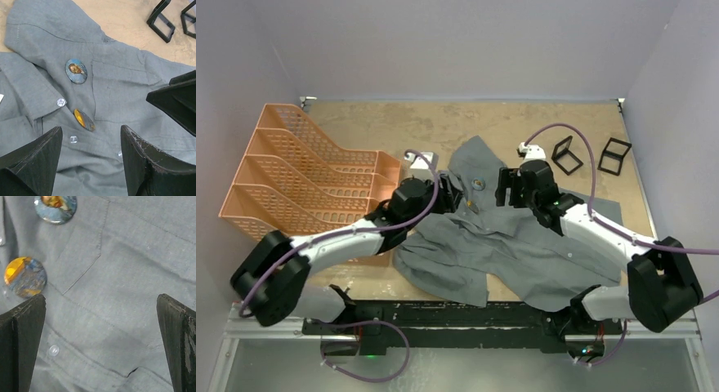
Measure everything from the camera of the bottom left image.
[request] Would the orange brooch located at column 25, row 277 go between two walls 93 mm apart?
[reply] Yes.
[request] Say the depth of the orange brooch located at column 25, row 277. [mm] Number only.
[reply] 242
[request] Determine the distance from the chest pocket located at column 149, row 245 to the blue brooch located at column 56, row 202. [mm] Number only.
[reply] 108
